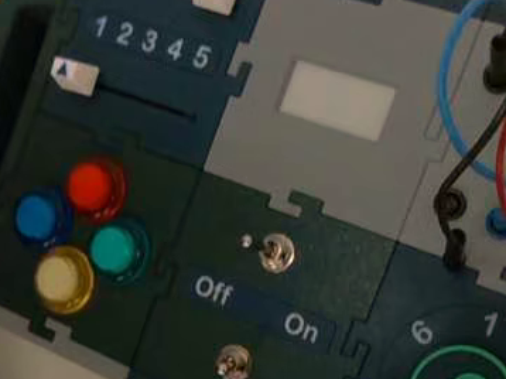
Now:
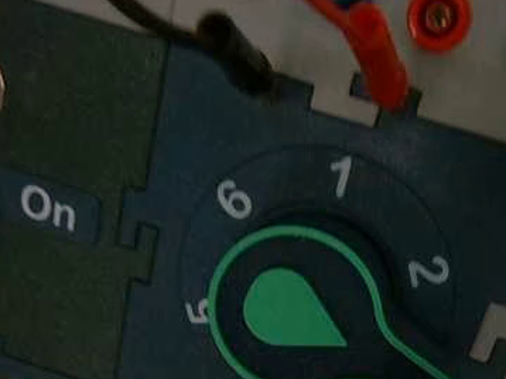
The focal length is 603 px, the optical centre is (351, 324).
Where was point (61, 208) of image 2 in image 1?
[309, 328]
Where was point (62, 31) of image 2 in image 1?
[336, 231]
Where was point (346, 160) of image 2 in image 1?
[495, 314]
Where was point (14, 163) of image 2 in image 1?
[286, 299]
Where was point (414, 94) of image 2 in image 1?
out of view
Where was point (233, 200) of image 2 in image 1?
[421, 332]
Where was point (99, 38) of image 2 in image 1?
[356, 237]
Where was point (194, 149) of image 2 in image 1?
[401, 301]
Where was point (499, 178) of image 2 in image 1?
out of view
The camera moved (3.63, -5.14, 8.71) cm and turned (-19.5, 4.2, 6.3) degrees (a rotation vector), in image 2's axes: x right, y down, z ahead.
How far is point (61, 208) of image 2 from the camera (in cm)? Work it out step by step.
Same point in image 1: (309, 328)
Lens distortion: small
Without the rotation = (309, 328) rotated by (19.5, -4.2, -6.3) degrees = (249, 122)
Parallax in x = 249 − 61 = 188 px
Pixels from centre = 249 − 351 = -102 px
Depth = (focal length × move right − pixels from centre × move ahead) / parallax = (603 × 3.63 − (-102) × 8.71) / 188 = (2188.89 − (-888.42)) / 188 = 3077.31 / 188 = 16.4 cm
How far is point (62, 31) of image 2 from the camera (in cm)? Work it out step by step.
Same point in image 1: (336, 231)
Lens distortion: small
Without the rotation = (336, 231) rotated by (19.5, -4.2, -6.3) degrees = (263, 4)
Parallax in x = 263 − 62 = 201 px
Pixels from centre = 263 − 351 = -88 px
Depth = (focal length × move right − pixels from centre × move ahead) / parallax = (603 × 3.63 − (-88) × 8.71) / 201 = (2188.89 − (-766.48)) / 201 = 2955.37 / 201 = 14.7 cm
